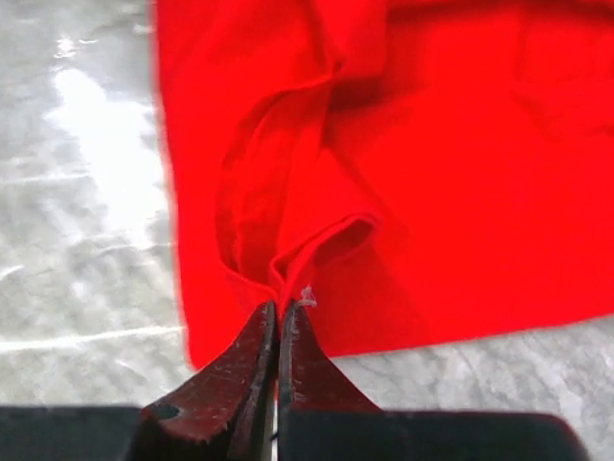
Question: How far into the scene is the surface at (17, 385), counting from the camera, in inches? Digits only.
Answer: 9.7

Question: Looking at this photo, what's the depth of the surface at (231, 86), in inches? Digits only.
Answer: 8.9

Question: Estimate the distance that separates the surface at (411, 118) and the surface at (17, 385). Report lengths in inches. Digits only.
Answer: 8.9

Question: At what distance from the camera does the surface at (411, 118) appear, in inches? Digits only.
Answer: 9.0

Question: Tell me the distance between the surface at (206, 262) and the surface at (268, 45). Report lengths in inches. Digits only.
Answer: 3.8

